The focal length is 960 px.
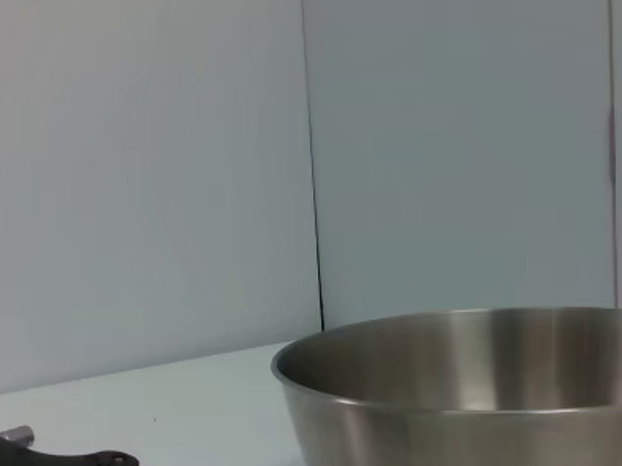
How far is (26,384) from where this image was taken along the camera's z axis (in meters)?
0.795

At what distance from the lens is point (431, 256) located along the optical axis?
788mm

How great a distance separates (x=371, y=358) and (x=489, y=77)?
0.290 meters

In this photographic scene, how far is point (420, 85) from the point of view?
2.545 ft

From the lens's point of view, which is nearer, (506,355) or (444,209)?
(506,355)

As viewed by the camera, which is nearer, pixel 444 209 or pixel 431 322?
pixel 431 322

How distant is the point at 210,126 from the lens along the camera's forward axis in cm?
86.5

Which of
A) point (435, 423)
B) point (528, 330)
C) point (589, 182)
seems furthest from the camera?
point (589, 182)

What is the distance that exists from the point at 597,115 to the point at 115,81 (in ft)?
1.310

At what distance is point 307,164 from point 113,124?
0.190 m

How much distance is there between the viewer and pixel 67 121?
803 millimetres

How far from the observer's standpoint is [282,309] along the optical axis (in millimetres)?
907

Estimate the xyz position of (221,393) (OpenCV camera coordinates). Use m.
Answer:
(-0.068, 0.123, 0.733)

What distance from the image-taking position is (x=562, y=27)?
0.657m

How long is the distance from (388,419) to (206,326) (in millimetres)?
529

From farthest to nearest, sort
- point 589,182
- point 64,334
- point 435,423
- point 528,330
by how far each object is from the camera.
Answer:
point 64,334 > point 589,182 > point 528,330 > point 435,423

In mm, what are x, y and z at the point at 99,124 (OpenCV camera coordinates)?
(-176, -90, 815)

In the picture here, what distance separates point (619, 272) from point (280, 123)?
0.375 meters

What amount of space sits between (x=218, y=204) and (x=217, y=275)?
0.065 m

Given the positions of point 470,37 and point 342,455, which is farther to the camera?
point 470,37

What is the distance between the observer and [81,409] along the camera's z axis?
2.360ft

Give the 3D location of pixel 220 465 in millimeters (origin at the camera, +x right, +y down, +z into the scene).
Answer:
(-54, 138, 568)

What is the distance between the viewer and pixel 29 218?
79.1cm
